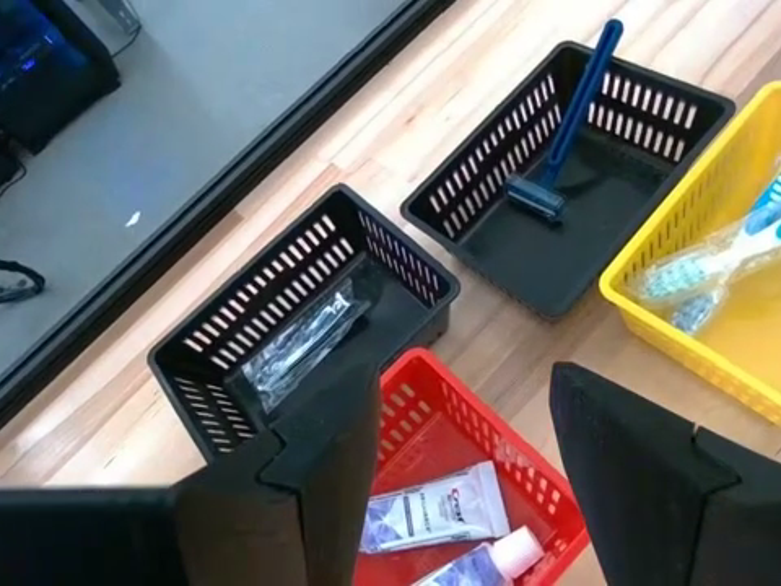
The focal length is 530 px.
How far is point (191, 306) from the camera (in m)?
0.386
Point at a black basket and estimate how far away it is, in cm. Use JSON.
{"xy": [656, 119], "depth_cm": 31.3}
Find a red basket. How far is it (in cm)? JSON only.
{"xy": [443, 432], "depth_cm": 29.1}
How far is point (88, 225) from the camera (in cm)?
188.7
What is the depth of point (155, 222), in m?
1.791
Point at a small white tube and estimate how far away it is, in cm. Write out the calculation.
Position in the image: (443, 511)
Edges: (421, 485), (436, 543)
Apparent span = √((436 - 421)² + (543 - 485)²) = 60 px
True span ≈ 2.8 cm
Distance from the camera = focal length × true span / apparent span = 530 × 2.8 / 60 = 24.7 cm
